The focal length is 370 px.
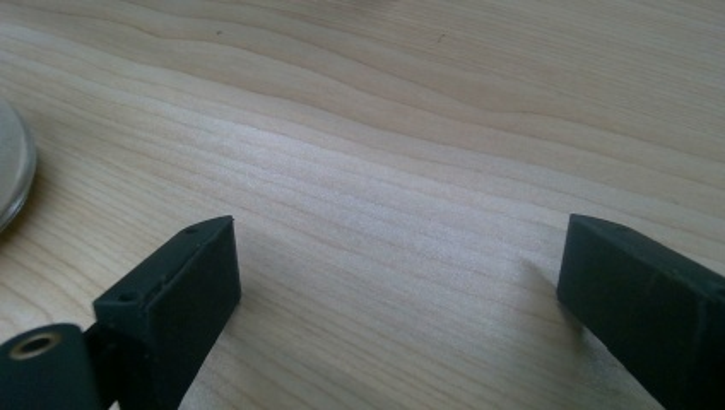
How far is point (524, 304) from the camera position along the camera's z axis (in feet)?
0.405

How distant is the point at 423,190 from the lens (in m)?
0.144

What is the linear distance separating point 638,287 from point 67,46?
0.846 ft

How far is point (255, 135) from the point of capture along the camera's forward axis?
0.522 ft

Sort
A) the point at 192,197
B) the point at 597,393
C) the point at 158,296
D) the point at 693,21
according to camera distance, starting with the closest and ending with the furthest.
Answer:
1. the point at 158,296
2. the point at 597,393
3. the point at 192,197
4. the point at 693,21

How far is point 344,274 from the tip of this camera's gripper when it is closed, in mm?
29

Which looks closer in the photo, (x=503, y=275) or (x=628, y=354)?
(x=628, y=354)

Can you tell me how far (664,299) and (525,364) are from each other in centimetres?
5.8

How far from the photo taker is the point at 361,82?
173 mm

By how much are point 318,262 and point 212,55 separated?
0.123 metres

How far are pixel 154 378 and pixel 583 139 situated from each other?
0.167 meters

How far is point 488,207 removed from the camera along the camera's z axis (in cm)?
14.0

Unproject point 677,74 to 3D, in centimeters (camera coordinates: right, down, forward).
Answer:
(14.6, -6.1, 17.1)

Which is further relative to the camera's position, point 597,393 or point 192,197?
point 192,197

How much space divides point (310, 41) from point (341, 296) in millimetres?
131

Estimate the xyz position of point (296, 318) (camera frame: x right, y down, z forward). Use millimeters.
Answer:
(-22, 38, 123)

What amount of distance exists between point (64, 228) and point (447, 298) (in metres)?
0.146

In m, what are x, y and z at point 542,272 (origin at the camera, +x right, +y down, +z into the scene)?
(0.063, 0.023, 0.128)

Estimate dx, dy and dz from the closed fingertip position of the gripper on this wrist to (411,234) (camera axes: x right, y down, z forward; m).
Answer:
(0.009, 0.004, 0.023)

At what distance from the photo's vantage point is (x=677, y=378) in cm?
6.5

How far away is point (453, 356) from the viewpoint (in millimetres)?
117

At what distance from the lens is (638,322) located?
73 millimetres

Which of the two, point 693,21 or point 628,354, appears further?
point 693,21

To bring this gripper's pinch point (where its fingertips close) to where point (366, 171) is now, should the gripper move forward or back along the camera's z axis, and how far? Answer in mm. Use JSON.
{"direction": "forward", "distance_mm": 36}

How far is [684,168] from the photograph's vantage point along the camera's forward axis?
146 mm

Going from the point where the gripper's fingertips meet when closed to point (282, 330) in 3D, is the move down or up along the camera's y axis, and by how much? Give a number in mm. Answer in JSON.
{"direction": "down", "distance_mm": 35}

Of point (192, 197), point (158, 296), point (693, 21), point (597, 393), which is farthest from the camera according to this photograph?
point (693, 21)
